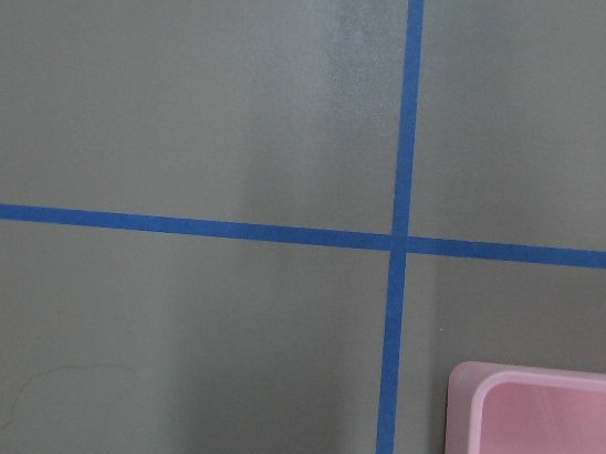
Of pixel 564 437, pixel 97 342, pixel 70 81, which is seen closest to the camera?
pixel 564 437

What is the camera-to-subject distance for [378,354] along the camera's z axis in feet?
1.00

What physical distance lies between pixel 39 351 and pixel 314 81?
24.6cm

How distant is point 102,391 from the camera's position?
0.32 m

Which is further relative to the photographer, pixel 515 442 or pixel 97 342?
pixel 97 342

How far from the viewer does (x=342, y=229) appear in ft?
1.04

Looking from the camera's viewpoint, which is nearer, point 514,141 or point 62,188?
point 514,141

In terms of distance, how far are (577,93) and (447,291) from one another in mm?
147

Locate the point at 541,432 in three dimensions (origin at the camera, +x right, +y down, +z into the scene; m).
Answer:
(0.135, 0.116, 0.289)

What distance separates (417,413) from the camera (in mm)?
300

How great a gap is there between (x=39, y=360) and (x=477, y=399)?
266 mm

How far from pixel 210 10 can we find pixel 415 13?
13.6 centimetres

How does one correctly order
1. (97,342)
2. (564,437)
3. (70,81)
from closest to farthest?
(564,437) < (97,342) < (70,81)

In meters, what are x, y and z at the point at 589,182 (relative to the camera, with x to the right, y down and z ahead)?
(0.173, -0.027, 0.304)

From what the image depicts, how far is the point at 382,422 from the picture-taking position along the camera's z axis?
301mm

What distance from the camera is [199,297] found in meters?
0.32

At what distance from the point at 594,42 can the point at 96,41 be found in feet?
1.07

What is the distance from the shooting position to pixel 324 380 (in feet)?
1.01

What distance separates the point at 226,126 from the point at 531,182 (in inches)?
7.63

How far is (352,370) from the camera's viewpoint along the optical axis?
306 mm

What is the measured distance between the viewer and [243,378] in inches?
12.29

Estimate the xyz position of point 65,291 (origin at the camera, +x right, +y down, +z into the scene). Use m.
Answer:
(-0.151, 0.041, 0.330)

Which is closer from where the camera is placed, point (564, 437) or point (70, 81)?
point (564, 437)
